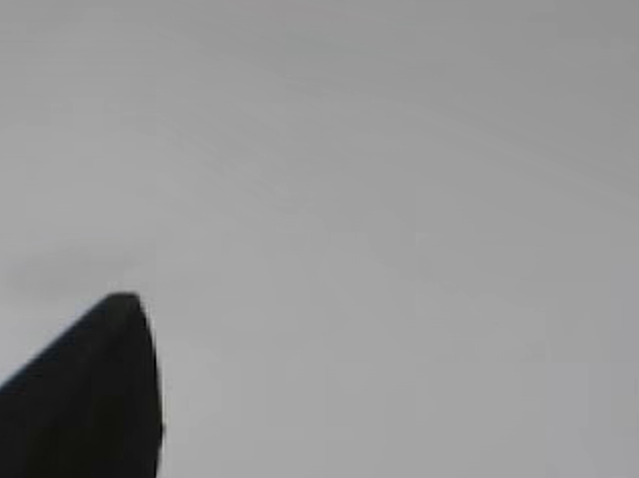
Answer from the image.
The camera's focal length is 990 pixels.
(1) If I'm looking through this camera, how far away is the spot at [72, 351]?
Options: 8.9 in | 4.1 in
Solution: 4.1 in
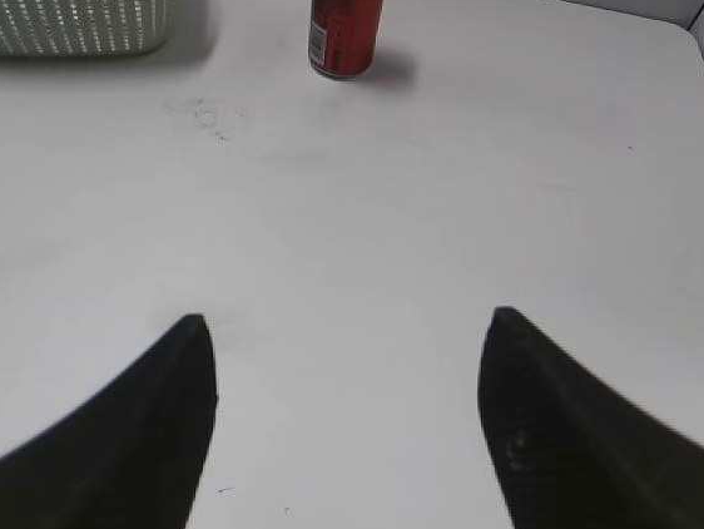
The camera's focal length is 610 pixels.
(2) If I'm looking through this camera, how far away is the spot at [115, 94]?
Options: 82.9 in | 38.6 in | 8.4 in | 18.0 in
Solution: 18.0 in
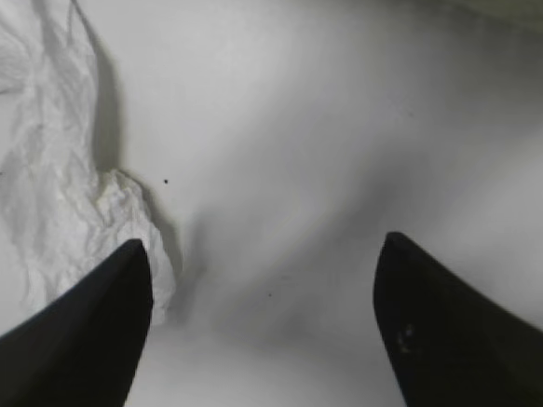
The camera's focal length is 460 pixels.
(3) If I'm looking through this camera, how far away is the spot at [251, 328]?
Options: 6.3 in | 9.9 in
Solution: 6.3 in
